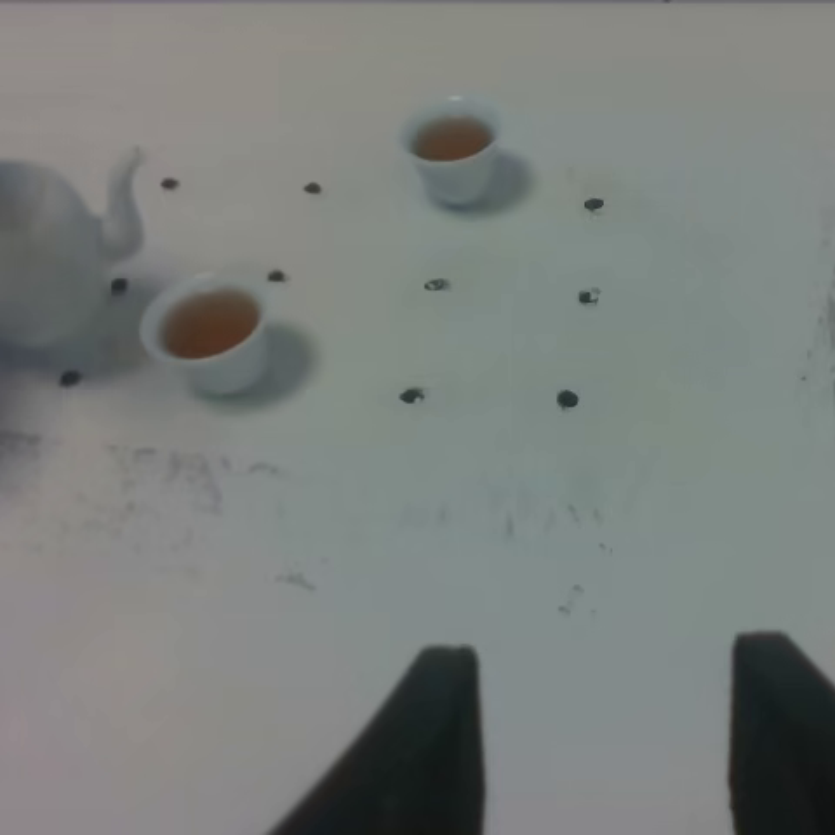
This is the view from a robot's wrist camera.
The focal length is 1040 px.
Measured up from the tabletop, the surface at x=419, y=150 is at 3 cm.
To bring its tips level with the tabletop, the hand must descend 24 cm.
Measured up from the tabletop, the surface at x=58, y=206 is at 7 cm.
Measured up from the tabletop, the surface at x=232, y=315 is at 3 cm.
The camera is 36 cm above the tabletop.
